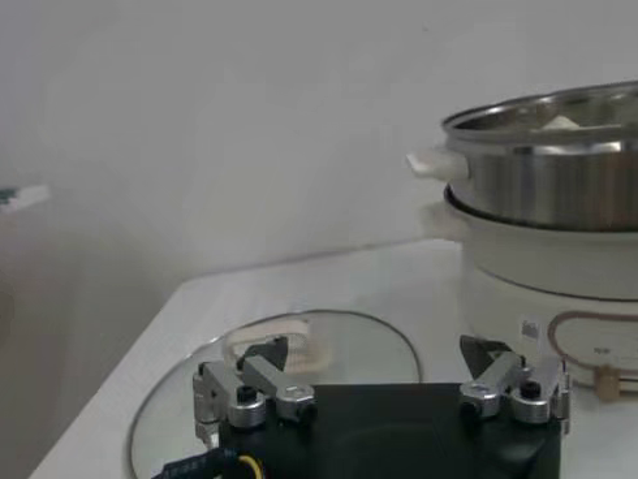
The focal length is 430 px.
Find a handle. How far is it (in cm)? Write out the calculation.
Position in the image: (436, 163)
Opposite edges: (408, 164), (466, 164)
Span in pixels = 466 - 408 = 58 px
Real span ≈ 5.3 cm
Distance = focal length · real span / span in pixels = 430 · 5.3 / 58 = 39.3 cm
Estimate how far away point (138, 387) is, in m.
0.47
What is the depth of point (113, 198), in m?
0.69
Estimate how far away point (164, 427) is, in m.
0.40
